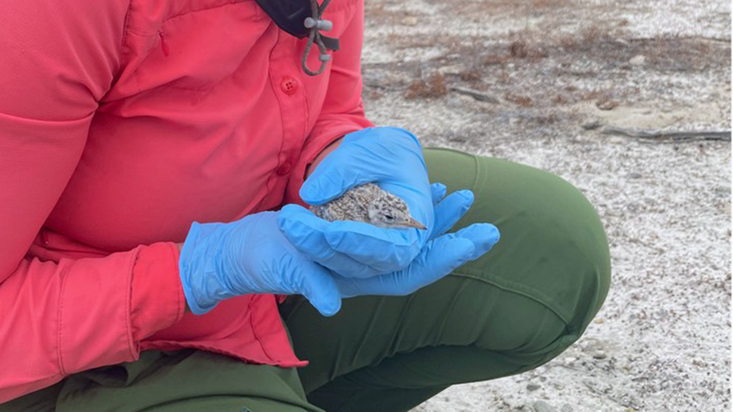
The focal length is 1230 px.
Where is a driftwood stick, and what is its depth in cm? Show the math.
Pixel: (475, 94)
Opposite edges: (449, 87), (498, 102)
Apparent span = √((498 − 449)² + (102 − 87)²) = 51 px
Actual span ≈ 9.0 cm
Distance from the camera = focal length × actual span ÷ apparent span = 1230 × 9.0 ÷ 51 = 217.1 cm
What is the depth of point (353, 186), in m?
0.937
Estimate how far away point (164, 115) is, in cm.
91.8
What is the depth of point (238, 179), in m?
0.972
